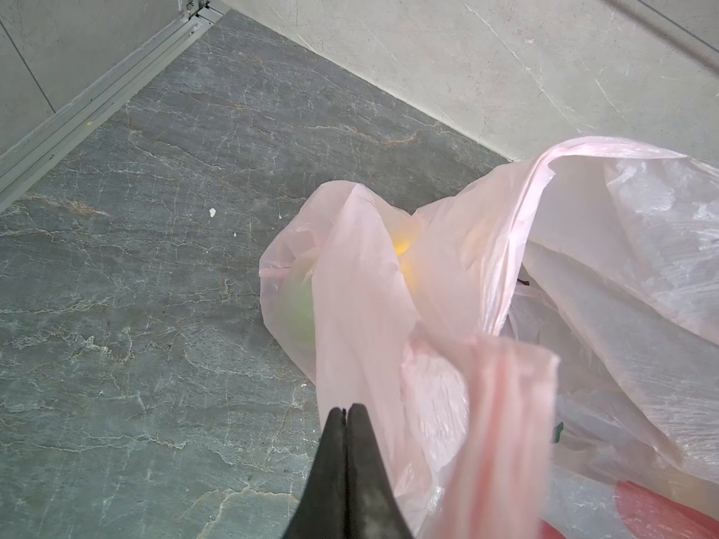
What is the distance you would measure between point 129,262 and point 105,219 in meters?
0.05

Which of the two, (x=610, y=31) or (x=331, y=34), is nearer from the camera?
(x=610, y=31)

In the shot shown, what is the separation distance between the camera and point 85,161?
292mm

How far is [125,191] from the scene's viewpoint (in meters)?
0.29

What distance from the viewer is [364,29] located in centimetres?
45.6

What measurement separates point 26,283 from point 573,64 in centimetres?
67.3

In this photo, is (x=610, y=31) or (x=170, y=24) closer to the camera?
(x=610, y=31)

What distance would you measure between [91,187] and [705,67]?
2.441 feet

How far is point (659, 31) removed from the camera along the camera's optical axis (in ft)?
1.25

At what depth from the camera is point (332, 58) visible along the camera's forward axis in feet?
1.59

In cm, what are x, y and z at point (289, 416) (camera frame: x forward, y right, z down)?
(27.0, -6.3, 12.1)

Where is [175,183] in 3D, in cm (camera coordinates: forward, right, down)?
(31.6, -20.0, -8.8)

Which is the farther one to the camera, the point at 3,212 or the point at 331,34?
the point at 331,34

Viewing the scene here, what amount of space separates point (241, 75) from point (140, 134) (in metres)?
0.16

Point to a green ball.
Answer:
[303, 310]

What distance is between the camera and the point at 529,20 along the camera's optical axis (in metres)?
0.40

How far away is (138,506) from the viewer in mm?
217

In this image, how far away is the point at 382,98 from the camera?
48.4cm
